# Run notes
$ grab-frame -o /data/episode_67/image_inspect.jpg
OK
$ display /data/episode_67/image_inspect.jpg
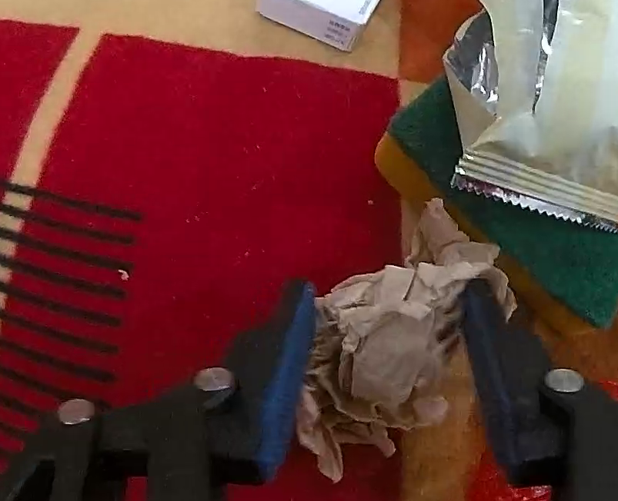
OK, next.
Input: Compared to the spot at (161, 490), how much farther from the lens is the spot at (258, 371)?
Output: 2.7 centimeters.
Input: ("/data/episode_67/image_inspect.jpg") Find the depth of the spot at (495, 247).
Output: 12.5 centimeters.
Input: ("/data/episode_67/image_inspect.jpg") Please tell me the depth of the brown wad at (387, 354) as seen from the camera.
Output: 11.0 centimeters.
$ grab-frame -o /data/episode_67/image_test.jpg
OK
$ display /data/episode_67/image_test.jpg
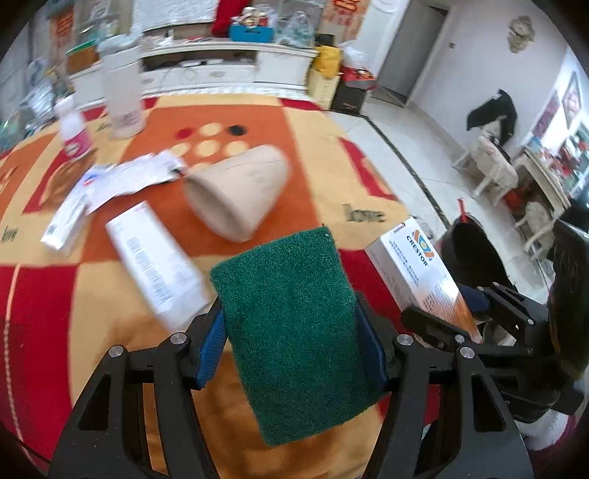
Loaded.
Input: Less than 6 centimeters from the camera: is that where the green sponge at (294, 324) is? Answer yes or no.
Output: No.
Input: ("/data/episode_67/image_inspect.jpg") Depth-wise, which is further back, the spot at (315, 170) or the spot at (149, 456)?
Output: The spot at (315, 170).
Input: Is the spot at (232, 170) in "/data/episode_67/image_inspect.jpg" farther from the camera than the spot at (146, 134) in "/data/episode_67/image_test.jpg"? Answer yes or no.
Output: No.
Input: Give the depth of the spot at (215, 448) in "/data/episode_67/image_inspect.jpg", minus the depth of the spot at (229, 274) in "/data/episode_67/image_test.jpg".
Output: -3.2 centimeters.
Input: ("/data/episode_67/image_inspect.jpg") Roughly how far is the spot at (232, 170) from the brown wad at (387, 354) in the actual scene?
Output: 8.3 centimeters.
